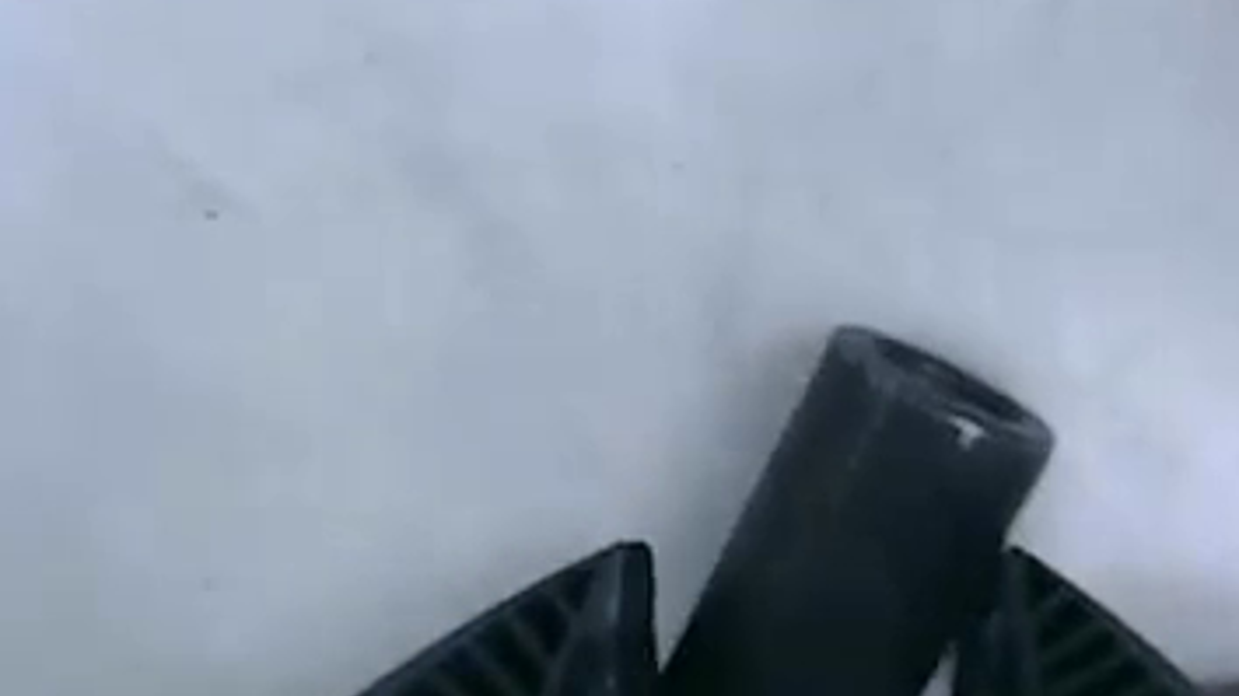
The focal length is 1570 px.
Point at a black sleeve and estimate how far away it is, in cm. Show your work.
Location: (855, 515)
Edge pixels: (732, 535), (953, 648)
Apparent size = sqrt((953 - 732)**2 + (648 - 535)**2) = 248 px
Physical size ~ 1.9 cm
Distance = focal length * physical size / apparent size = 1570 * 1.9 / 248 = 12.0 cm
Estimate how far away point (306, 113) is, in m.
0.129
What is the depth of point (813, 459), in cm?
11.9
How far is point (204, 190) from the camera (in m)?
0.132
